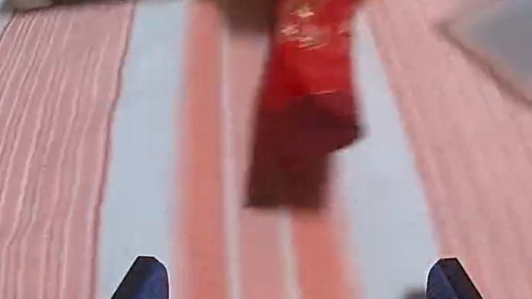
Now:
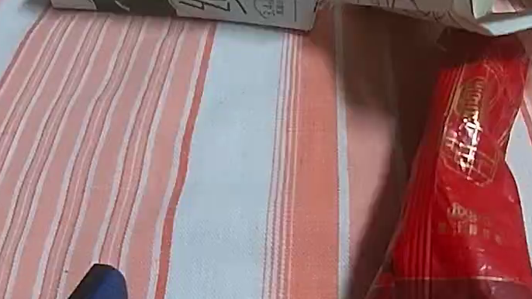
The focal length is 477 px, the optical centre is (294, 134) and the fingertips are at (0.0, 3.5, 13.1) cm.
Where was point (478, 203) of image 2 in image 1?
[315, 66]
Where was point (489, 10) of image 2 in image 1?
out of view
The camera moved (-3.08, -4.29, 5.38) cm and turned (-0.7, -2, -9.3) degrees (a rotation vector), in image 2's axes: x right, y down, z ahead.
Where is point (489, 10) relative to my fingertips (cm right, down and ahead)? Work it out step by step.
In image 1: out of view, so can't triangulate
Depth ≈ 11.2 cm
Right of the camera ≈ 5.0 cm
Down from the camera ≈ -3.2 cm
From the fingertips = (right, down, depth) - fingertips = (5.0, -3.2, 11.2) - (0.0, 3.5, 13.1) = (5.0, -6.7, -1.9) cm
Between the fingers? no
